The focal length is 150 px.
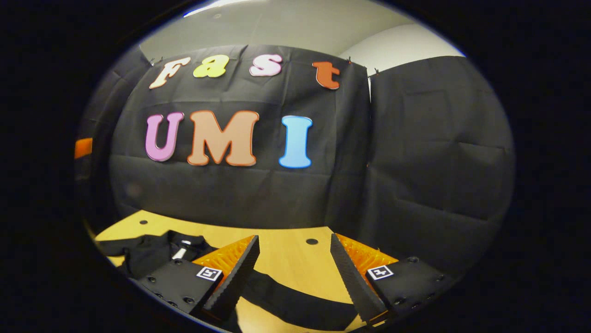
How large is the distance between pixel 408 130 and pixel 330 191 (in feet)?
1.996

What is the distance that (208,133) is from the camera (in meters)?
0.634

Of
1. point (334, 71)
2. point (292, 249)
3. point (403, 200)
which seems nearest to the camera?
point (292, 249)

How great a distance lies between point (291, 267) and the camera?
0.438 m

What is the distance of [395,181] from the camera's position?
69.8cm

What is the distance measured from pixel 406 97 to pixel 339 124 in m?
0.505

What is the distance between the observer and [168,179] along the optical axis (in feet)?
2.015

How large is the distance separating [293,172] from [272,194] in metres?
0.159

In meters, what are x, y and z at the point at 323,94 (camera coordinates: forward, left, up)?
(0.761, -0.186, 0.585)

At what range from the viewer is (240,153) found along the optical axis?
0.686 metres

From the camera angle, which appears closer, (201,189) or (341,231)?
(201,189)

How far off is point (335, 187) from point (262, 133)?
50.4 cm

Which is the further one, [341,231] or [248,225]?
[341,231]

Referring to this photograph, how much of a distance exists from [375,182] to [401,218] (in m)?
0.302

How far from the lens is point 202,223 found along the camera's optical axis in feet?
2.244

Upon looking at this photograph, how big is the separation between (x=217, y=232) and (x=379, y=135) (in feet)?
3.588

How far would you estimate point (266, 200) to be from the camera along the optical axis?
0.739 meters

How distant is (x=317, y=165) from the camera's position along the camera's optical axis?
77.1 cm

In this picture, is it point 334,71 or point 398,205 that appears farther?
point 334,71

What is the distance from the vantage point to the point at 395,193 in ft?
2.277

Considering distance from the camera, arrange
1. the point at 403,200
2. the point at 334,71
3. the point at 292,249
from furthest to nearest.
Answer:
the point at 334,71
the point at 403,200
the point at 292,249

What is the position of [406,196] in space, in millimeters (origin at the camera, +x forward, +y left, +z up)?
(629, -598, -93)

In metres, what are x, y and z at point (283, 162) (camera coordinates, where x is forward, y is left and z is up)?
(0.732, 0.041, 0.105)
